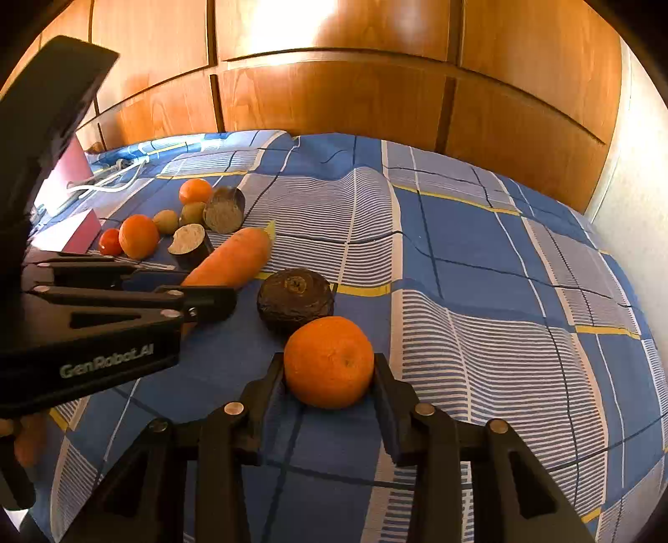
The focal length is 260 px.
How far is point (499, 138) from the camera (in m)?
0.300
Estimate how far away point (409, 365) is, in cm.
11.6
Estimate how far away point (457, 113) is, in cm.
29.4
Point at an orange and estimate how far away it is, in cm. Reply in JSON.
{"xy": [328, 357], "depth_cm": 9.8}
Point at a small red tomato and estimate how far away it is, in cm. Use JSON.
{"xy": [110, 246], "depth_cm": 17.4}
